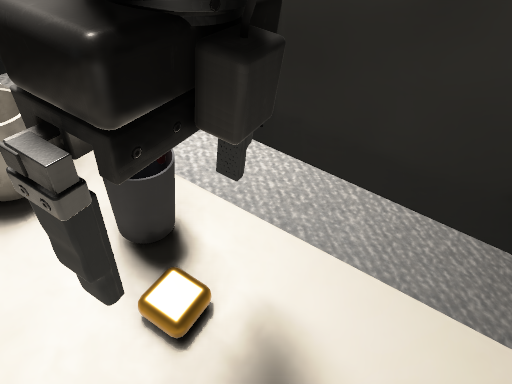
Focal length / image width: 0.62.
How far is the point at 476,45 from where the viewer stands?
346 mm

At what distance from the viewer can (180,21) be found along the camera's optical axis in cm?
10.1

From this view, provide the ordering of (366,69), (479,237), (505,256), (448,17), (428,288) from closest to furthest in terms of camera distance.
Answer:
(448,17) → (366,69) → (479,237) → (428,288) → (505,256)

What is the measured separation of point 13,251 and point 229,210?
0.224 m

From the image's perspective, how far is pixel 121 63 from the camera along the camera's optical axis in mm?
86

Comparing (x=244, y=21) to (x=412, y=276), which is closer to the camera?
(x=244, y=21)

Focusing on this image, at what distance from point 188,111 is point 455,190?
44.1 cm

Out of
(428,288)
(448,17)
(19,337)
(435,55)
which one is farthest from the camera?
(428,288)

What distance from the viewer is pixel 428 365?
292 millimetres

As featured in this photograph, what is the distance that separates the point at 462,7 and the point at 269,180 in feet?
4.134

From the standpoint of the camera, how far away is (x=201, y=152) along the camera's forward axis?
5.465 ft

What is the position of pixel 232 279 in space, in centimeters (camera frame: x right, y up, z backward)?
(-2.4, -8.9, -32.9)

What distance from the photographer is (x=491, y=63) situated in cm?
34.8

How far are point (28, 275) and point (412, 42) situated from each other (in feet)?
1.556

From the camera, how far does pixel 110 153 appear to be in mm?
99

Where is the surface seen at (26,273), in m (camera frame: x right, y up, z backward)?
(-0.217, -0.077, -0.304)

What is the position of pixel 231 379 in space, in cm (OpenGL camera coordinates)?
(-2.0, -15.3, -26.3)

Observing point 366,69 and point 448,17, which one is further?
point 366,69

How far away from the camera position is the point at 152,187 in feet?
0.957

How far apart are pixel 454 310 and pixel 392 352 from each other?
112.0cm

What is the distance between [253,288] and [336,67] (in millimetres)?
306

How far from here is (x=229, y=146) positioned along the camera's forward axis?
0.229m

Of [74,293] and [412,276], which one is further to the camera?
[412,276]
